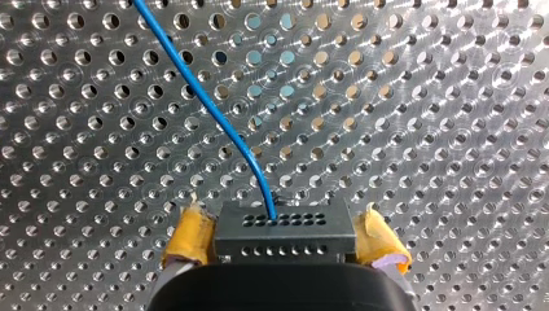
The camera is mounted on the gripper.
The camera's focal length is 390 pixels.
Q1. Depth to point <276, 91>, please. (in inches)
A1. Roughly 9.4 in from the viewpoint.

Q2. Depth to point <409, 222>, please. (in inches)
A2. Roughly 10.9 in from the viewpoint.

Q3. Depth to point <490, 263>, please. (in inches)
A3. Roughly 11.5 in from the viewpoint.

